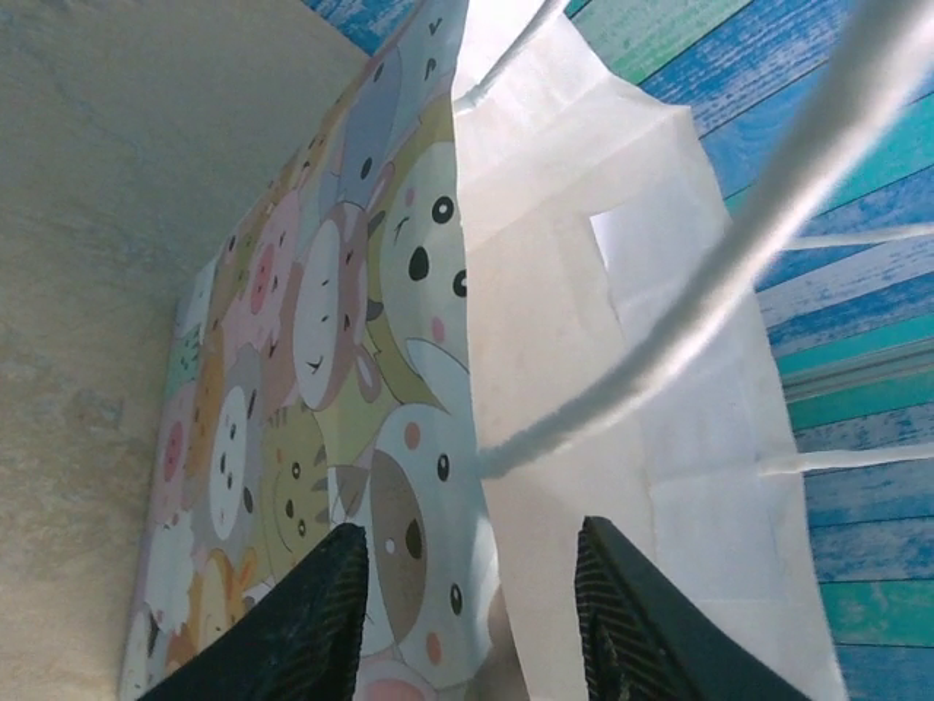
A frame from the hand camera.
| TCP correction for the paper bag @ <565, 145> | right by 3.4 centimetres / up by 4.5 centimetres |
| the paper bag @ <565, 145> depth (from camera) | 21.0 centimetres |
